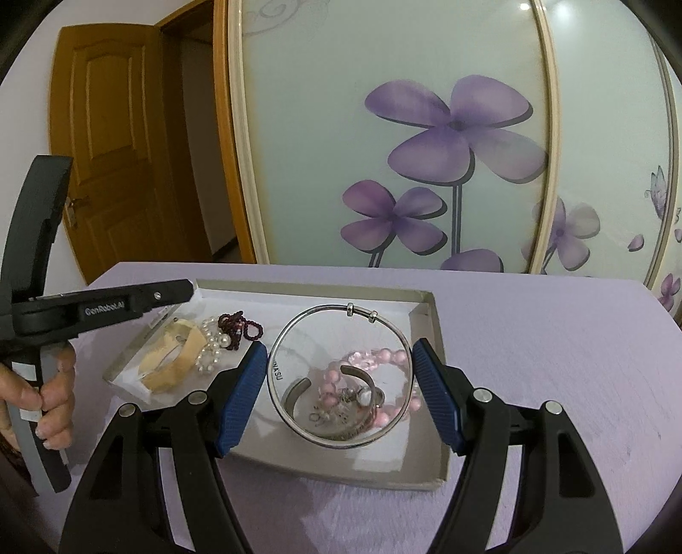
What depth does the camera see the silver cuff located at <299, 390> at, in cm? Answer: The silver cuff located at <299, 390> lies at roughly 18.9 centimeters from the camera.
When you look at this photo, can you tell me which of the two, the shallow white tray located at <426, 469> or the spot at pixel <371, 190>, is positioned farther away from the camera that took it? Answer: Between the shallow white tray located at <426, 469> and the spot at pixel <371, 190>, the object deeper in the scene is the spot at pixel <371, 190>.
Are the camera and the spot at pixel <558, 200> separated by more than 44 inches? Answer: No
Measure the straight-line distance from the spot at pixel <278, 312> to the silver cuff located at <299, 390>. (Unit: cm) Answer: The segment joining the spot at pixel <278, 312> and the silver cuff located at <299, 390> has a length of 11.2 centimeters.
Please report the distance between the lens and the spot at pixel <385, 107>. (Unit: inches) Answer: The camera sees the spot at pixel <385, 107> at a depth of 19.9 inches.
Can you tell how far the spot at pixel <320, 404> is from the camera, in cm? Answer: The spot at pixel <320, 404> has a depth from the camera of 17.7 centimeters.
